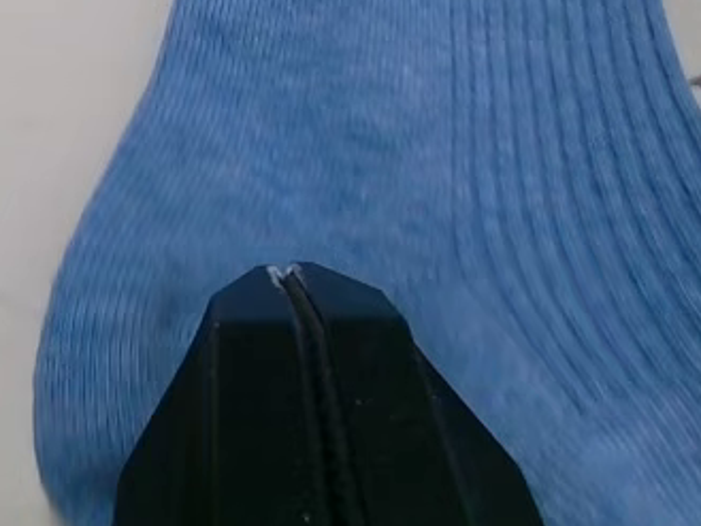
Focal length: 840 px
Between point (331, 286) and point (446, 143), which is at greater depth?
Point (446, 143)
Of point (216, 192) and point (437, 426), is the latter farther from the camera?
No
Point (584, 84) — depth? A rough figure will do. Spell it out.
Twelve centimetres
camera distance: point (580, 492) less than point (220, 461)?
No
